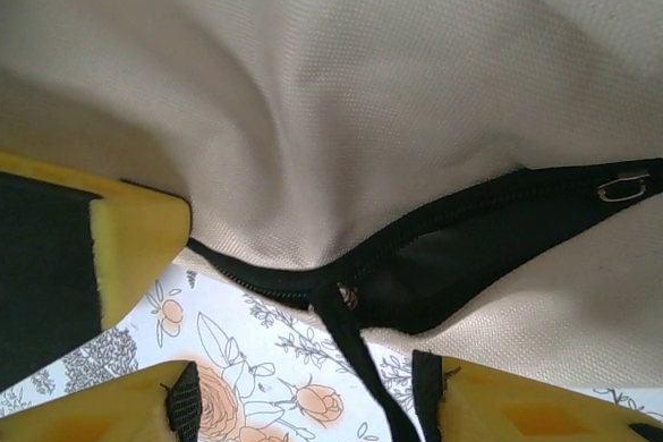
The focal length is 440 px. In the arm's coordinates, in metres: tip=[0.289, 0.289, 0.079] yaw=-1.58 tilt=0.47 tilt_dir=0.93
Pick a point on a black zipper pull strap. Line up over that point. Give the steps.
Black zipper pull strap: at (329, 304)
Spot straight below the gripper: (362, 304)
Offset right in the image ≈ -0.009 m
Offset up in the image ≈ 0.002 m
Image right, in the arm's axes = (cos(yaw), sin(yaw)) = (cos(-1.58), sin(-1.58)) = (-0.009, -1.000)
Image up, in the arm's axes = (-sin(yaw), cos(yaw)) = (1.000, -0.009)
Move = offset right × image right + offset up × image up = -0.009 × (-0.009, -1.000) + 0.002 × (1.000, -0.009) = (0.002, 0.009) m
Target = tip + move = (0.289, 0.289) + (0.002, 0.009) = (0.291, 0.298) m
Distance to move = √(0.002² + 0.009²) = 0.009 m
Lined up already (within 0.02 m)? 0.009 < 0.02, so yes
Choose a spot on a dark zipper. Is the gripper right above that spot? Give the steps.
Dark zipper: at (621, 185)
Spot straight below the gripper: (362, 304)
Offset right in the image ≈ 0.062 m
Offset up in the image ≈ 0.039 m
Image right, in the arm's axes = (cos(yaw), sin(yaw)) = (cos(-1.58), sin(-1.58)) = (-0.009, -1.000)
Image up, in the arm's axes = (-sin(yaw), cos(yaw)) = (1.000, -0.009)
Move = offset right × image right + offset up × image up = 0.062 × (-0.009, -1.000) + 0.039 × (1.000, -0.009) = (0.038, -0.062) m
Target = tip + move = (0.289, 0.289) + (0.038, -0.062) = (0.327, 0.227) m
Distance to move = √(0.038² + (-0.062)²) = 0.073 m
Lined up (within 0.02 m)? 0.073 ≥ 0.02, so no
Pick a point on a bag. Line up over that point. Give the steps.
Bag: at (407, 130)
Spot straight below the gripper: (362, 304)
Offset right in the image ≈ 0.015 m
Offset up in the image ≈ 0.051 m
Image right, in the arm's axes = (cos(yaw), sin(yaw)) = (cos(-1.58), sin(-1.58)) = (-0.009, -1.000)
Image up, in the arm's axes = (-sin(yaw), cos(yaw)) = (1.000, -0.009)
Move = offset right × image right + offset up × image up = 0.015 × (-0.009, -1.000) + 0.051 × (1.000, -0.009) = (0.051, -0.015) m
Target = tip + move = (0.289, 0.289) + (0.051, -0.015) = (0.340, 0.274) m
Distance to move = √(0.051² + (-0.015)²) = 0.053 m
Lined up already (within 0.02 m)? 0.053 ≥ 0.02, so no
